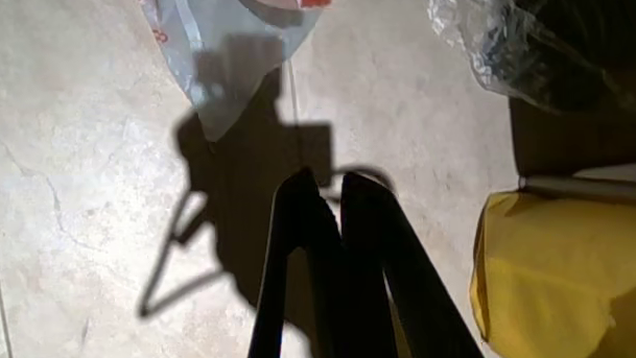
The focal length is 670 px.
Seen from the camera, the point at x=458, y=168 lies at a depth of six hundred seventy-nine millimetres.
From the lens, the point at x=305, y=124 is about six hundred fifty-seven millimetres away.
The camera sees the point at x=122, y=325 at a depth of six hundred forty-two millimetres.
